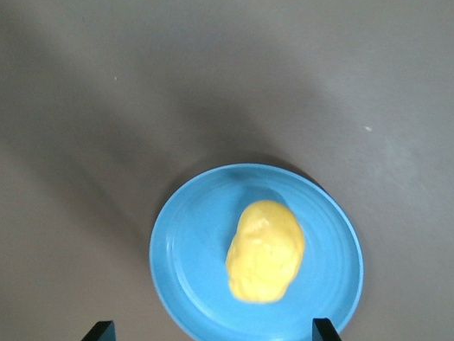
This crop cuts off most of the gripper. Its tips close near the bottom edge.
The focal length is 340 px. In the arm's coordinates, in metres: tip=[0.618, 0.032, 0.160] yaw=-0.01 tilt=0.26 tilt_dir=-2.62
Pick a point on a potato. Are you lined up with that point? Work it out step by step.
Potato: at (265, 250)
Spot straight below the gripper: (252, 245)
Gap right in the picture ≈ 0.010 m
Gap up in the picture ≈ -0.004 m
Picture right, in the arm's axes = (cos(yaw), sin(yaw)) = (cos(-0.01), sin(-0.01)) = (1.000, -0.010)
Picture up, in the arm's axes = (-sin(yaw), cos(yaw)) = (0.010, 1.000)
Move = gap right × picture right + gap up × picture up = 0.010 × (1.000, -0.010) + (-0.004) × (0.010, 1.000) = (0.010, -0.004) m
Goal = tip + move = (0.618, 0.032) + (0.010, -0.004) = (0.628, 0.028) m
Distance to move = √(0.010² + (-0.004)²) = 0.011 m
Lined up (within 0.02 m)? 0.011 < 0.02, so yes
